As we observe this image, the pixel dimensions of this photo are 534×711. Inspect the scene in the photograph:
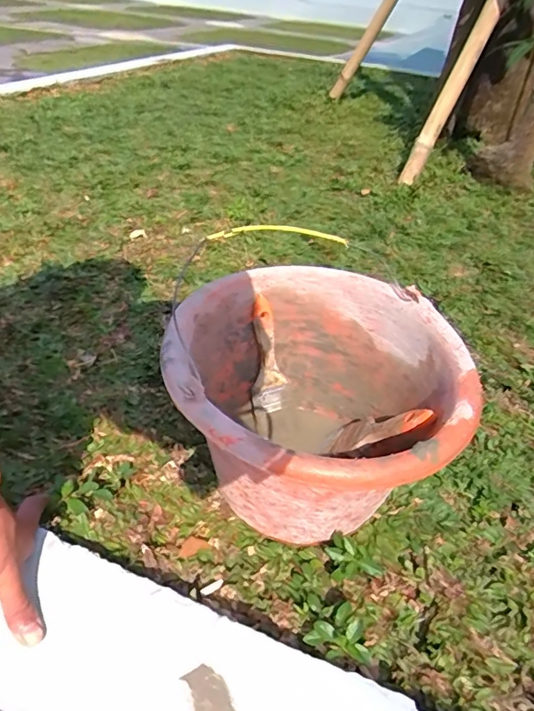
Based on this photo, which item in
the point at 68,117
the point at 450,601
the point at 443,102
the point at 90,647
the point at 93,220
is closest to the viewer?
the point at 90,647

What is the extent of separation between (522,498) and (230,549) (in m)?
0.346

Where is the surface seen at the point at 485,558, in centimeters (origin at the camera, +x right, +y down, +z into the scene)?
(22.9, 21.2, 52.3)

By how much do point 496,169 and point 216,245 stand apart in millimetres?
790

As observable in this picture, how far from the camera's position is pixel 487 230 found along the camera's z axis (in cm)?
119.1

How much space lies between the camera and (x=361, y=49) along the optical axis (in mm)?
1844

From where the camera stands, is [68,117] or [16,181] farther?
[68,117]

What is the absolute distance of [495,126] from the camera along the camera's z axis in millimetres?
1536

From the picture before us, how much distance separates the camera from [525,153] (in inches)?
52.24

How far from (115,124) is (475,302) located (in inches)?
50.76

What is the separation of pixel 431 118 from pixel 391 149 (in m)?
0.362

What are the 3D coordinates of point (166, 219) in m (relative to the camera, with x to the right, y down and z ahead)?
(-0.223, -0.302, 1.112)

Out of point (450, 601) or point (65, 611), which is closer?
point (65, 611)

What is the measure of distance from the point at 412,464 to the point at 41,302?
0.717m

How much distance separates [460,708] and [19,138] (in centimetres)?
164.3

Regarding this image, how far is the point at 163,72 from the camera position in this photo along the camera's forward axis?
2424 millimetres

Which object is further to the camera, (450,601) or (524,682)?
(450,601)

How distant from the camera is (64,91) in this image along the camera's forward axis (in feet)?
6.447

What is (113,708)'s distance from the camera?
1.185 feet

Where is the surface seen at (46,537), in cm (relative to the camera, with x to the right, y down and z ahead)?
(-20.0, 16.5, 45.5)

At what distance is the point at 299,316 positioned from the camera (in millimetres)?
590

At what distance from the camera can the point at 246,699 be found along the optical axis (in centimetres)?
36.6

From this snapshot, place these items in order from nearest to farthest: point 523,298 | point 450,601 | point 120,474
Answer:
point 450,601 → point 120,474 → point 523,298
